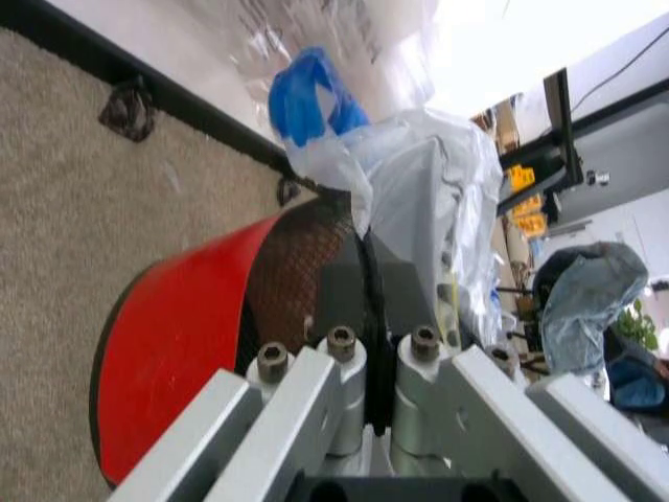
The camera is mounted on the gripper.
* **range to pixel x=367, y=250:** 13.1 centimeters
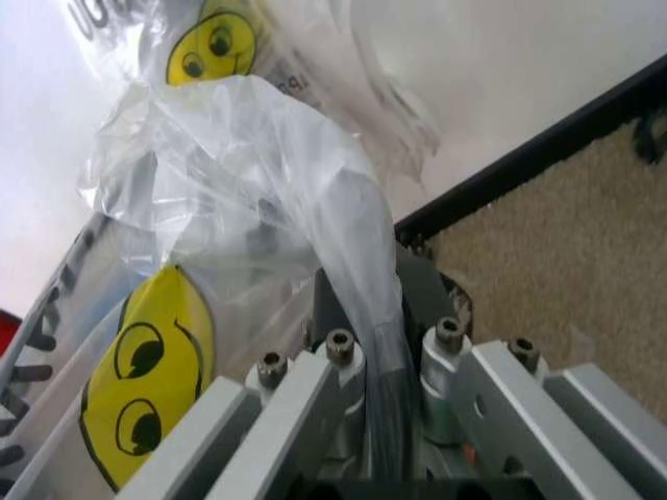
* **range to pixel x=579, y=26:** 36.6 centimeters
